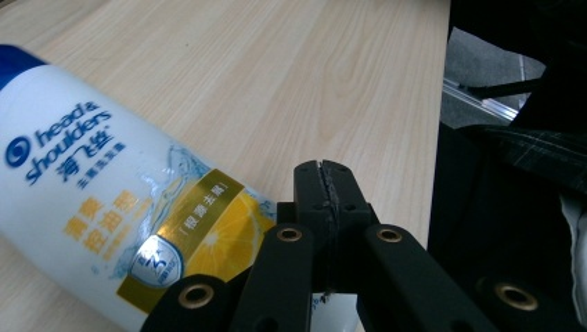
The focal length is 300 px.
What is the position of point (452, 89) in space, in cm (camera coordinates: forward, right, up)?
(135.3, 71.7, 34.9)

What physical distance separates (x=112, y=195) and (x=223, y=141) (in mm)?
65

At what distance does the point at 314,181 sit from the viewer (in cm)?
9.5

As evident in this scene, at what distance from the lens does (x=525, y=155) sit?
10.64 inches

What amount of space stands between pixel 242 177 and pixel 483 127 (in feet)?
0.963

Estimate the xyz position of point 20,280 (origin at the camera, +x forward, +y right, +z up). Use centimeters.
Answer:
(10.8, -9.8, -4.1)

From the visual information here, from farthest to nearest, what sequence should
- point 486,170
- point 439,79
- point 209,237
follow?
point 486,170, point 439,79, point 209,237

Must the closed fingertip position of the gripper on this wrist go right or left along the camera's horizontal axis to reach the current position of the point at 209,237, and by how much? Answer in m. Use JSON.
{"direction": "left", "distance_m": 0.038}

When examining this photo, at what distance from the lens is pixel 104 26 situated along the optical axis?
17.3 cm

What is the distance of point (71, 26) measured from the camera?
0.167m

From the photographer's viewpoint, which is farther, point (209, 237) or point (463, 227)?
point (463, 227)

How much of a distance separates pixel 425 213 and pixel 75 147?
165 millimetres

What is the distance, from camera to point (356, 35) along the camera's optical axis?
22.9 centimetres

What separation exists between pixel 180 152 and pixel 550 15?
1.087ft

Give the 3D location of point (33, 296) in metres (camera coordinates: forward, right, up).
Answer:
(0.106, -0.092, -0.047)

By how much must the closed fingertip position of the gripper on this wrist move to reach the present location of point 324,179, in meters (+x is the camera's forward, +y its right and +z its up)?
(-0.016, 0.000, 0.003)

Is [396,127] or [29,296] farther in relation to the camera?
[396,127]

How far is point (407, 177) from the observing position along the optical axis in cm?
17.5

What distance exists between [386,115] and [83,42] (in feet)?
0.598

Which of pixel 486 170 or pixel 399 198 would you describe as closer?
pixel 399 198

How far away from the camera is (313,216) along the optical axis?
0.079 meters

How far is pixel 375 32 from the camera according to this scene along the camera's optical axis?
238mm

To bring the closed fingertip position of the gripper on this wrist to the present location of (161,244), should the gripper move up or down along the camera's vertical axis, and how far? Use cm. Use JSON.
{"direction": "down", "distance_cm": 1.8}

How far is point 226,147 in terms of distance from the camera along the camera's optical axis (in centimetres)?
15.5

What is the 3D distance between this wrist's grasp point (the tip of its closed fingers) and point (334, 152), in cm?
6.0

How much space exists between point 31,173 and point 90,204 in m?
0.024

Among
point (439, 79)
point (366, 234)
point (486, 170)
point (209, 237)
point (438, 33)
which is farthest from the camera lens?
point (486, 170)
